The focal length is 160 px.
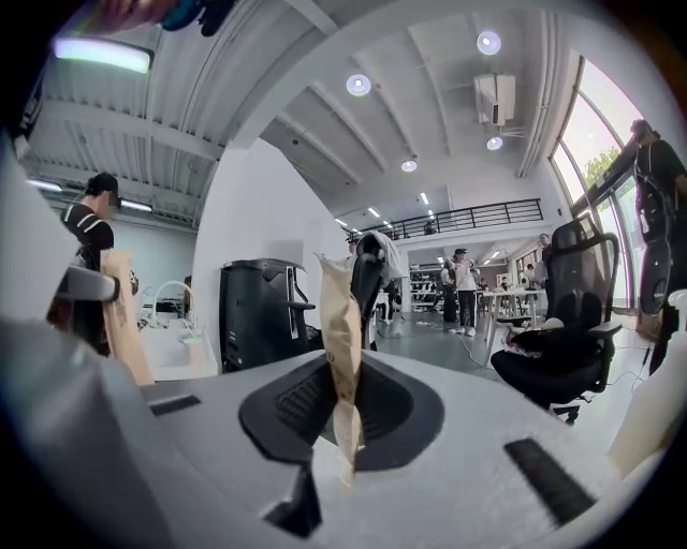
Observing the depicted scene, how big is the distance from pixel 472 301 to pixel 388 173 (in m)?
5.817

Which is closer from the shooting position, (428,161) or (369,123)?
(369,123)

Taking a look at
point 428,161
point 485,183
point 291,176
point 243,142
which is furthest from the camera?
point 428,161

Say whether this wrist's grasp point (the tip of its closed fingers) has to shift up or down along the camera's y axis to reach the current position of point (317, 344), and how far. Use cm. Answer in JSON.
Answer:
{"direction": "down", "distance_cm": 41.6}

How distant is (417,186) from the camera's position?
552.6cm

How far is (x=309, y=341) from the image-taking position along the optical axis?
3.362ft

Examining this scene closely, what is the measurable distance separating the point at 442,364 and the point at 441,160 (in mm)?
6441

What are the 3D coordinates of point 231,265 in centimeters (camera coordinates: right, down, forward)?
(-92.1, -4.2, 114.5)

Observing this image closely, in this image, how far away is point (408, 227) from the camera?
18.910 feet

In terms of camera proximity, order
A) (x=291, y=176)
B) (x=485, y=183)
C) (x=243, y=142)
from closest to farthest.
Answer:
1. (x=243, y=142)
2. (x=291, y=176)
3. (x=485, y=183)

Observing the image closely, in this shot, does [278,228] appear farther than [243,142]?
Yes

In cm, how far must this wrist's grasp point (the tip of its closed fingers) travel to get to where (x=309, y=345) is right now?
93.1

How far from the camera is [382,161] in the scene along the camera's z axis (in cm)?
553.0

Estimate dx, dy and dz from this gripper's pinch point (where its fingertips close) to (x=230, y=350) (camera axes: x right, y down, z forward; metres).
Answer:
(-0.945, 0.606, 0.982)

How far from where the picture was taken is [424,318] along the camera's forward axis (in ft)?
13.548

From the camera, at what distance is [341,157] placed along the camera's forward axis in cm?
547.9

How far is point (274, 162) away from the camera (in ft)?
8.764

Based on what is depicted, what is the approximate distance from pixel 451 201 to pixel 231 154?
6.216 metres

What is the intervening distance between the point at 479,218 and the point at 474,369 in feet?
16.091

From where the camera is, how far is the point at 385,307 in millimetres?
3871

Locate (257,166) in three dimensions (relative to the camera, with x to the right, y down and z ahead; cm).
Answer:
(-154.2, -181.5, 232.6)

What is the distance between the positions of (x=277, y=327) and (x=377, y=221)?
737.0 centimetres

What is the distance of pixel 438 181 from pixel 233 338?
6949mm

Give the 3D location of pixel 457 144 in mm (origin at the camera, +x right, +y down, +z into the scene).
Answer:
(3713, -4188, 3869)

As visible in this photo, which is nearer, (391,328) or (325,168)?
(391,328)

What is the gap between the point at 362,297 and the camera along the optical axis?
905mm

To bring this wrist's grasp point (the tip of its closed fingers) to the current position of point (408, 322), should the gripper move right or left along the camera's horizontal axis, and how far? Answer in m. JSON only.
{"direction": "right", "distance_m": 1.617}
